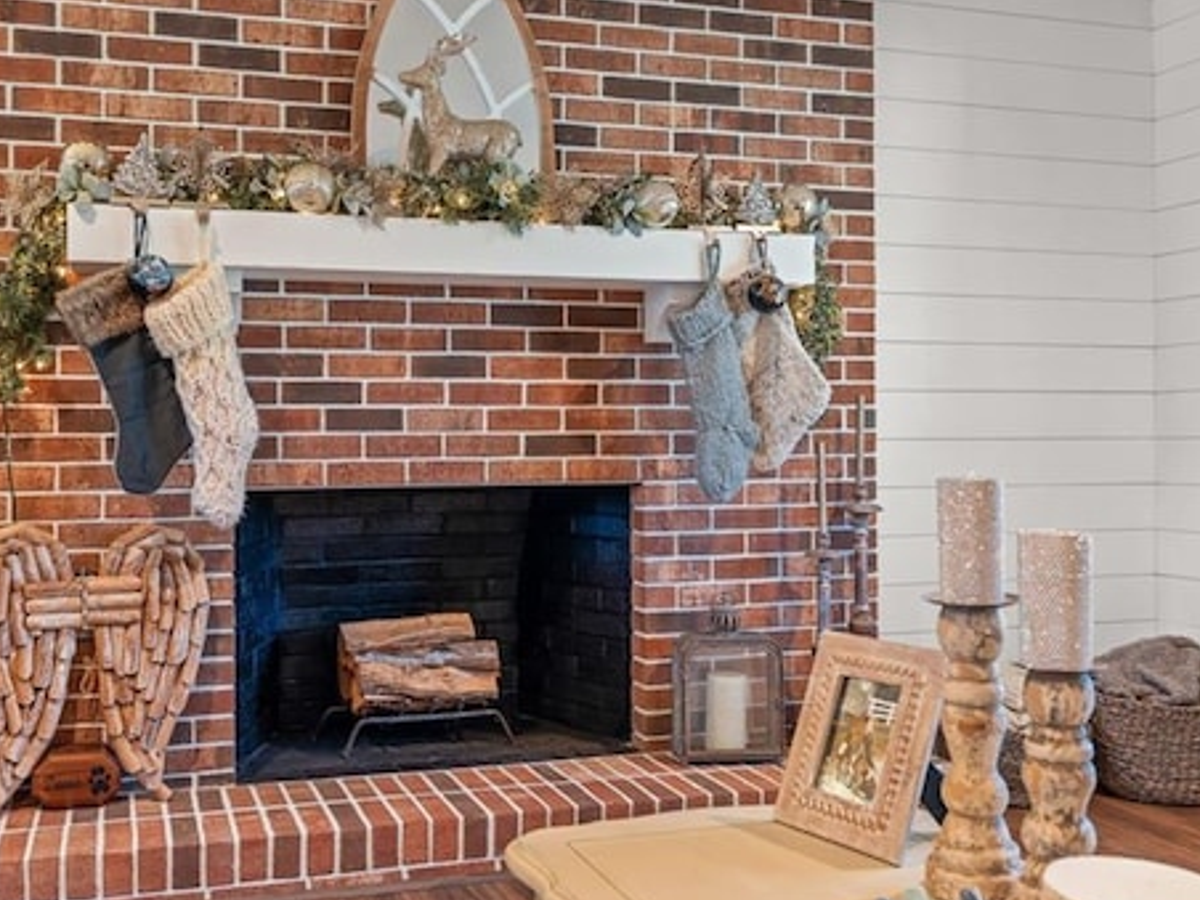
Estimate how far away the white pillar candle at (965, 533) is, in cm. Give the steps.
Opposite edges: (969, 476), (970, 606)
True span ~ 14.4 cm
Span in pixels = sqrt((970 - 969)**2 + (606 - 476)**2) = 130 px
Focal length ~ 1160 px
Distance = focal length * true span / span in pixels = 1160 * 14.4 / 130 = 128.5 cm
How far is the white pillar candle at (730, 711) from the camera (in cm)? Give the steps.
Opposite edges: (728, 671), (726, 751)
True span ~ 21.4 cm
Span in pixels = sqrt((728 - 726)**2 + (751 - 671)**2) = 80 px
Distance = focal length * true span / span in pixels = 1160 * 21.4 / 80 = 310.3 cm
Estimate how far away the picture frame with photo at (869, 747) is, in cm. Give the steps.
Opposite edges: (891, 641), (838, 846)
True span ~ 27.7 cm
Span in pixels = sqrt((891 - 838)**2 + (846 - 641)**2) = 212 px
Distance = focal length * true span / span in pixels = 1160 * 27.7 / 212 = 151.6 cm
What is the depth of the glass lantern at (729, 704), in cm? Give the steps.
Opposite edges: (731, 630), (730, 761)
True span ~ 35.0 cm
Span in pixels = sqrt((731 - 730)**2 + (761 - 630)**2) = 131 px
Distance = focal length * true span / span in pixels = 1160 * 35.0 / 131 = 309.9 cm
